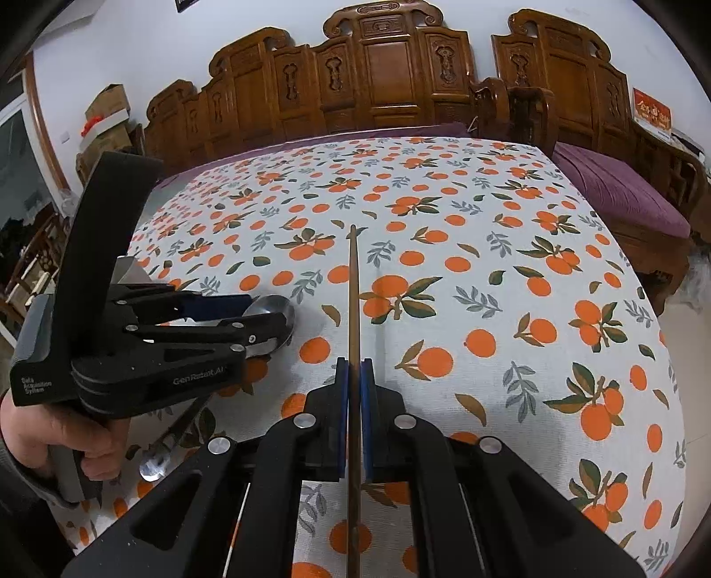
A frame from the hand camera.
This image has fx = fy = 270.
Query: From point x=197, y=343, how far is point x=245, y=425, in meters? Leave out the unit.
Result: 0.069
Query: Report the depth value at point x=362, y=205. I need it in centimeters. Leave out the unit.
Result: 30.4
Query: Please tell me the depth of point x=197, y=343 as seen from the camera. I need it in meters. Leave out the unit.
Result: 0.113
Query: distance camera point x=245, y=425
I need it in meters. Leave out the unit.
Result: 0.150
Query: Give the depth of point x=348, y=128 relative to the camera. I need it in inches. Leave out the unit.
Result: 40.7
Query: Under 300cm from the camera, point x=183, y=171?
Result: Yes
